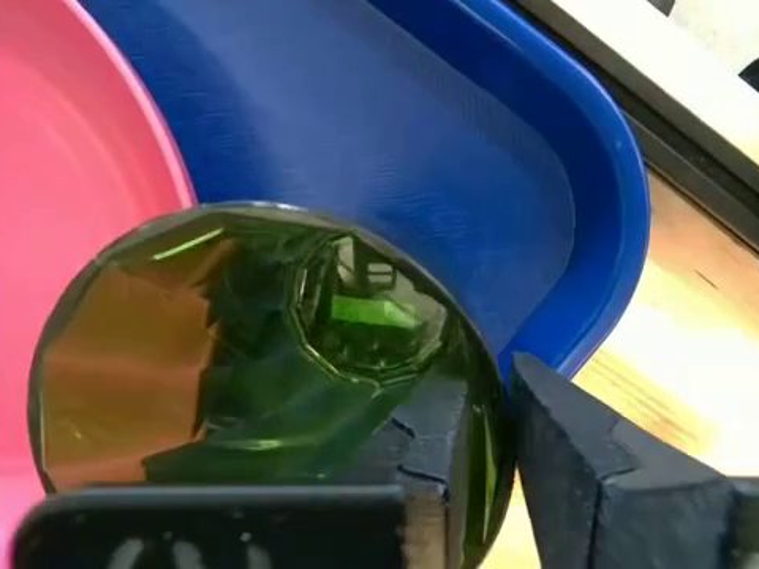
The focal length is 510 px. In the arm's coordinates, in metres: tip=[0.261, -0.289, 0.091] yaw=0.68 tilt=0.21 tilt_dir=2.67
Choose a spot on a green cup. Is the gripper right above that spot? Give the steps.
Green cup: pixel (245, 380)
Where the gripper would land: (495, 372)
Error right in the image ≈ -0.055 m
Error up in the image ≈ -0.002 m
Image right, in the arm's axes = (cos(yaw), sin(yaw)) = (cos(0.68), sin(0.68)) = (0.778, 0.629)
Image up, in the arm's axes = (-sin(yaw), cos(yaw)) = (-0.629, 0.778)
Move = error right × image right + error up × image up = -0.055 × (0.778, 0.629) + (-0.002) × (-0.629, 0.778) = (-0.042, -0.036) m
New position = tip + move = (0.261, -0.289) + (-0.042, -0.036) = (0.219, -0.325) m
Length of the move = √((-0.042)² + (-0.036)²) = 0.055 m
Lined up (within 0.02 m)? 0.055 ≥ 0.02, so no
